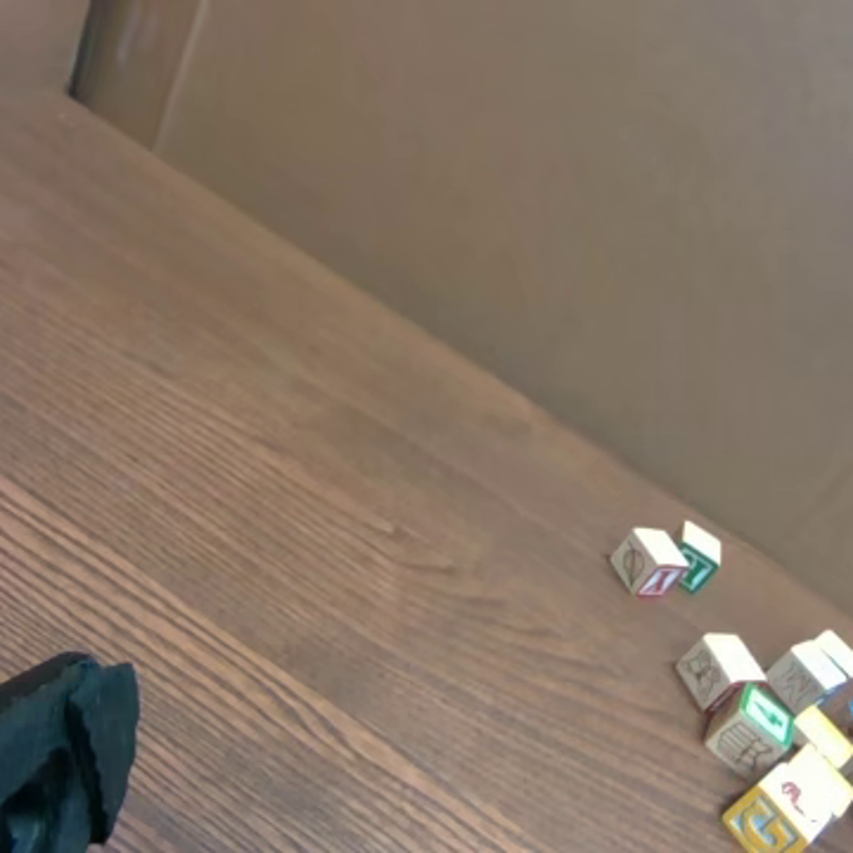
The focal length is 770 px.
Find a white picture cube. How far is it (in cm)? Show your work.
Location: (719, 666)
Endpoints: (687, 683), (747, 650)
Size in pixels = sqrt((747 - 687)^2 + (683 - 650)^2) = 68 px
Real size: about 3.8 cm
Depth = focal length * real size / size in pixels = 770 * 3.8 / 68 = 43.0 cm
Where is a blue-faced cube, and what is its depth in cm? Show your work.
Location: (700, 543)
Endpoints: (701, 527), (701, 588)
Size in pixels = 588 - 527 = 61 px
Real size: about 4.1 cm
Depth = focal length * real size / size in pixels = 770 * 4.1 / 61 = 51.8 cm
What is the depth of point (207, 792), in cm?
24.6
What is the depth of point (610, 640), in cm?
42.2
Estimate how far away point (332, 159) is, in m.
0.647
